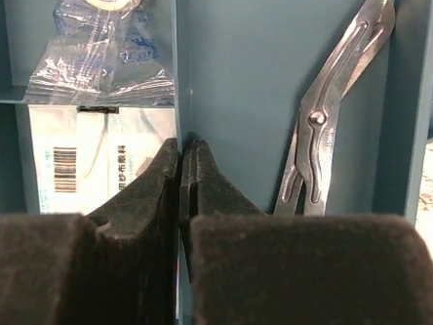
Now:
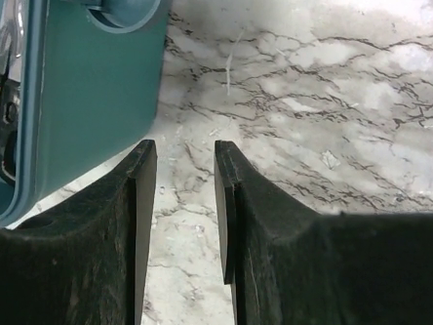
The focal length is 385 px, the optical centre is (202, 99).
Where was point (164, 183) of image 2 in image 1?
hidden
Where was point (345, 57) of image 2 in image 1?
hidden
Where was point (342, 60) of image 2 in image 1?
hidden
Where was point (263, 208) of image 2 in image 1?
on the gripper
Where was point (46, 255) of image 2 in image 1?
on the gripper
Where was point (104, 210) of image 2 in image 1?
on the gripper
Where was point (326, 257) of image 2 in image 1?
on the gripper
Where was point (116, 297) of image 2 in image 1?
on the gripper
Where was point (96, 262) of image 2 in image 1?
on the gripper
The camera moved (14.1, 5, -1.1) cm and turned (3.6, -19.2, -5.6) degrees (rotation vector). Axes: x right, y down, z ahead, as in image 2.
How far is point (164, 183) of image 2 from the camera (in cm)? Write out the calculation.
Match in image 1: hidden, so can't triangulate
Estimated depth ≈ 26.6 cm
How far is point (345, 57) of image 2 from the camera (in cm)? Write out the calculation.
Match in image 1: hidden, so can't triangulate
Estimated depth ≈ 21.5 cm
